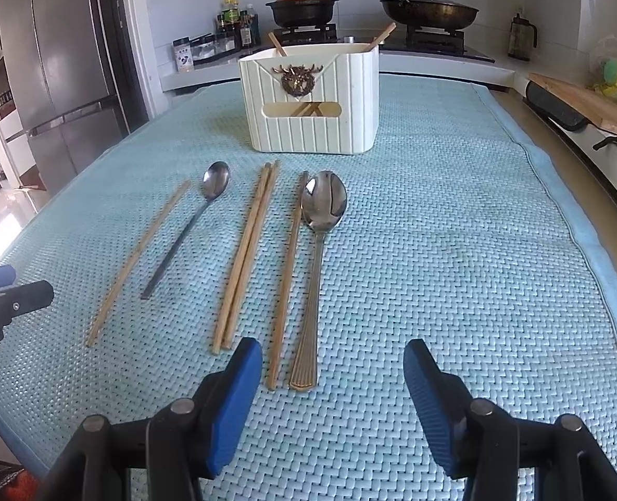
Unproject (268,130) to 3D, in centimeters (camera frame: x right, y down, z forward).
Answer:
(-5.1, -14.8, 37.8)

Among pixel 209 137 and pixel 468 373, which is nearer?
pixel 468 373

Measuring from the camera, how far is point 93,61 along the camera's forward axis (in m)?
0.757

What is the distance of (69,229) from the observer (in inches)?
13.11

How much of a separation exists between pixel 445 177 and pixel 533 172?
134 mm

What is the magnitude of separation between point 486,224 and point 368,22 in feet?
3.984

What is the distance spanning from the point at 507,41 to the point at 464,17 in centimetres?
42.4

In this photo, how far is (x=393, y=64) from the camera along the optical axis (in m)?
0.678

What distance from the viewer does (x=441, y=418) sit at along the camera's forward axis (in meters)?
0.070

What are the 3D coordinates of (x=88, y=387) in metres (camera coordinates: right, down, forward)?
(-0.154, 0.092, 0.168)

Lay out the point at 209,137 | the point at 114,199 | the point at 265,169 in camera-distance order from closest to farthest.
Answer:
the point at 265,169
the point at 114,199
the point at 209,137

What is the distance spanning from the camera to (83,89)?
0.841 metres

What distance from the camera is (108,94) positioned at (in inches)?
33.02

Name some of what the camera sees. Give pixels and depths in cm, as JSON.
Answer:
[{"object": "dark-handled spoon", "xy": [191, 227], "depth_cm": 28.9}, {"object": "woven teal mat", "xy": [441, 263], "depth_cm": 22.7}, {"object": "cream utensil holder", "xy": [311, 102], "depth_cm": 33.8}, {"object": "gold-handled spoon", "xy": [317, 263], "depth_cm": 23.6}, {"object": "single chopstick", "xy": [129, 265], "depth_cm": 25.9}]

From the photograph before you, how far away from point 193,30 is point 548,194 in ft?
3.957

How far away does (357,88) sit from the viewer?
1.031ft

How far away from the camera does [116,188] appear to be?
39.8cm

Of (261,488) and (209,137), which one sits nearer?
(261,488)
